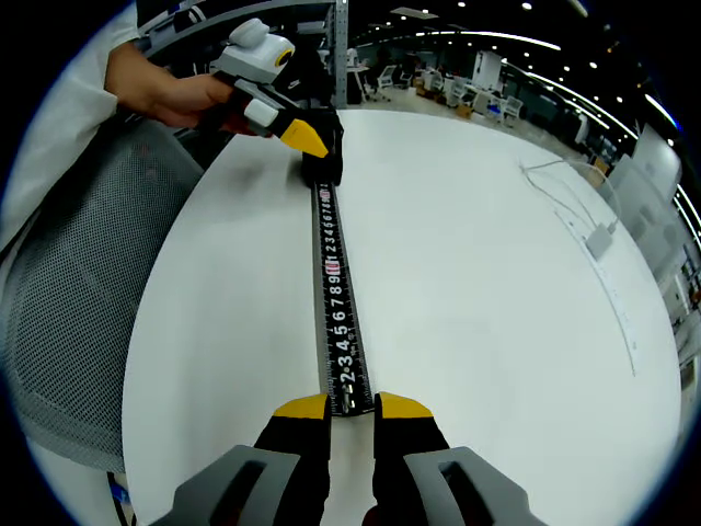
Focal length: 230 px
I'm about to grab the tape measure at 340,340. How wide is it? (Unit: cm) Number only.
2.6
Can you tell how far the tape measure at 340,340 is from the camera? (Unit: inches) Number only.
5.5
